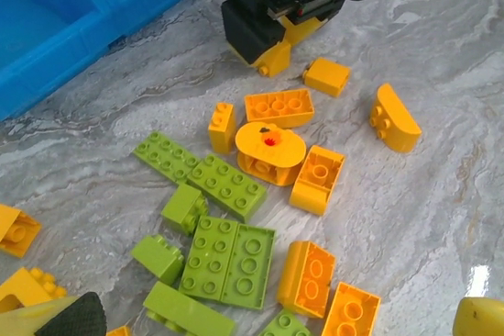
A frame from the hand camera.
Which way must the lime green brick at (177, 310) move to reach the small orange lego at (2, 227), left or right? Answer in JSON. Answer: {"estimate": "left"}
If the robot picked up the big green square brick at (183, 211), would it need to carry it left or right to reach the small orange lego at (2, 227)? Answer in JSON. Answer: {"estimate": "left"}
In this photo, would you say the big green square brick at (183, 211) is down or up from the lime green brick at (177, 310)? Answer in JSON. Answer: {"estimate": "up"}
Direction in the image for moving the small orange lego at (2, 227) to the lime green brick at (177, 310)? Answer up or down. Answer in JSON. Answer: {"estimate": "down"}
